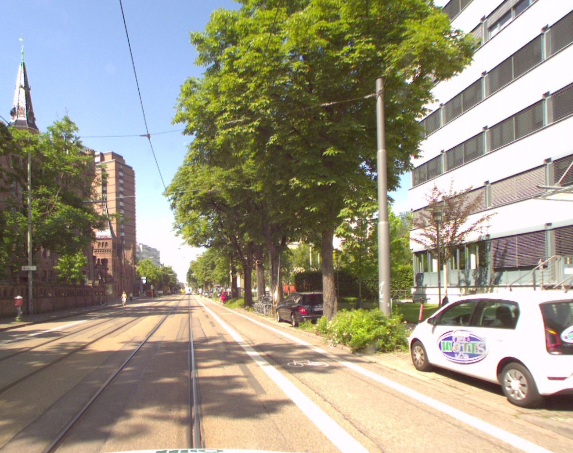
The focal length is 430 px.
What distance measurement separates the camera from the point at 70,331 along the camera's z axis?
48.4ft

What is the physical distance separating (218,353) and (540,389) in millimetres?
6110

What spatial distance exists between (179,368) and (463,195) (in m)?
22.7

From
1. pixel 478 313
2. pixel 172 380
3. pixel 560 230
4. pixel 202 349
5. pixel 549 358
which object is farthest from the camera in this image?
pixel 560 230

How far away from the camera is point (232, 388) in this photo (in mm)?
6203

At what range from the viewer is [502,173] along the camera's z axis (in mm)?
26974

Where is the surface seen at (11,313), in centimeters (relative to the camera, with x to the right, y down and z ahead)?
(-1655, 499, 2232)

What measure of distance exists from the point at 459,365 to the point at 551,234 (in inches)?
744

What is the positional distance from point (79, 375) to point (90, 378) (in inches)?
12.4

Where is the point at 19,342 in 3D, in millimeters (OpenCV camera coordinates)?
(-8259, 3457, 11409)

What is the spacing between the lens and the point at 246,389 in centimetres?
616

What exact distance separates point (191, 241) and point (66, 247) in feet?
36.7

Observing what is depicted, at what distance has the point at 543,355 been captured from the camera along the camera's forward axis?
19.8 ft

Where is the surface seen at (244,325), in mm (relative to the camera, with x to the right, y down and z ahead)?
(-1863, 4098, 17765)

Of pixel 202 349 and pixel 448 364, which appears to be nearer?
pixel 448 364

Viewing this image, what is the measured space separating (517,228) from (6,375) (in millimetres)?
25184

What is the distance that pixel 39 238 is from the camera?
29.7 metres

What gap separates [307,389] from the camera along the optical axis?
639 centimetres

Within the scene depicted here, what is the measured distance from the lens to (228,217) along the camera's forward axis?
98.8 feet

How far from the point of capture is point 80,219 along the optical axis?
30.9 meters

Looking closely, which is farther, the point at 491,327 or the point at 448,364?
the point at 448,364

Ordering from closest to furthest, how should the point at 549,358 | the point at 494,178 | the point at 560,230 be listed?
the point at 549,358 → the point at 560,230 → the point at 494,178

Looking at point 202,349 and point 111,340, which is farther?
point 111,340
